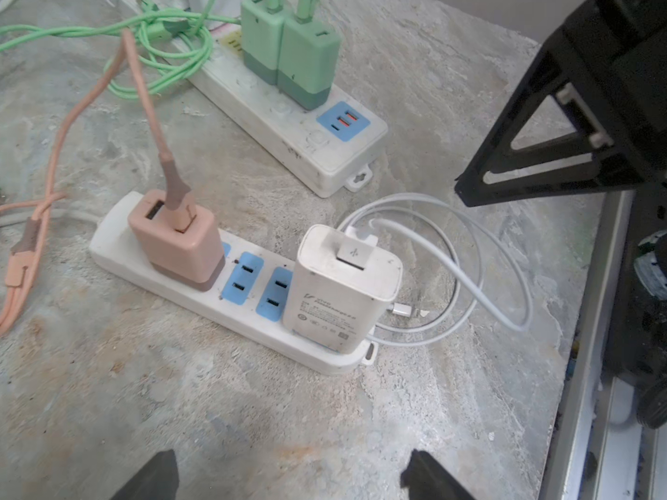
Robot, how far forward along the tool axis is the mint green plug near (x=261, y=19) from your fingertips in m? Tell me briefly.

The mint green plug near (x=261, y=19): 0.233 metres.

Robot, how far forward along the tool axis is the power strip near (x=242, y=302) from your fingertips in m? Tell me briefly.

The power strip near (x=242, y=302): 0.105 metres.

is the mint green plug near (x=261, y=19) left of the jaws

yes

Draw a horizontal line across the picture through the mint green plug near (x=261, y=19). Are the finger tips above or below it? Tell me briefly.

In the picture, the finger tips are below the mint green plug near (x=261, y=19).

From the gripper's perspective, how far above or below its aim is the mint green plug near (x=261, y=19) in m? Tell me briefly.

Should be 0.146 metres up.

